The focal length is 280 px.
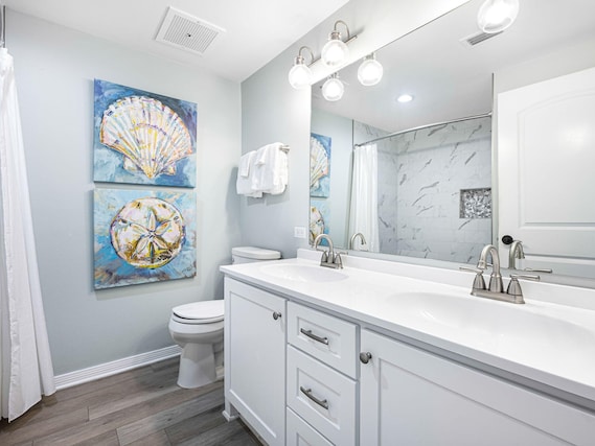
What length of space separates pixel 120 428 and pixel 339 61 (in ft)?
7.49

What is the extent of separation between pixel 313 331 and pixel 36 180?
6.42 feet

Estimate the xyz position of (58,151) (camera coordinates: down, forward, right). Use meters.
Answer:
(-0.46, 1.83, -1.54)

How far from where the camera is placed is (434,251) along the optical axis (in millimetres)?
1267

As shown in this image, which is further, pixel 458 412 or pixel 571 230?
pixel 571 230

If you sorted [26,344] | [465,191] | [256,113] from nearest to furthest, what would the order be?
[465,191], [26,344], [256,113]

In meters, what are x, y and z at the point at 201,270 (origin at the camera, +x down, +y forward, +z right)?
(0.40, 2.40, -0.81)

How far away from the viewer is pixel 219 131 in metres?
2.48

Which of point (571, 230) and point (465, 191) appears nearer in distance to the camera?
point (571, 230)

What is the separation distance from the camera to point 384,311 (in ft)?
2.77

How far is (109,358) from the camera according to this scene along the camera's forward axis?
2.01 metres

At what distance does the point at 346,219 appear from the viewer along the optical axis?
169cm

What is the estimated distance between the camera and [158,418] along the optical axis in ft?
5.16

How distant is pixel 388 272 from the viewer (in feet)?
4.61

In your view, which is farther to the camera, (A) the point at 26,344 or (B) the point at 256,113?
(B) the point at 256,113

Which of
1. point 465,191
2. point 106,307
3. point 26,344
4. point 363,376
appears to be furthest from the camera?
point 106,307

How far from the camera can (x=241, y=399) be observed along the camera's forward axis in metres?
1.45

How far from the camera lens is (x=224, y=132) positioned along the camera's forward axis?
8.25ft

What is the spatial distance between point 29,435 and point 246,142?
228 cm

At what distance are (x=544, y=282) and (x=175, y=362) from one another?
7.65ft

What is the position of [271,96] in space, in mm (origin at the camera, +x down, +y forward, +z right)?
(-996, 2228, -205)

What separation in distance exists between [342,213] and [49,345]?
2027 millimetres

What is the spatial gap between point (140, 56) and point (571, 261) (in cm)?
274
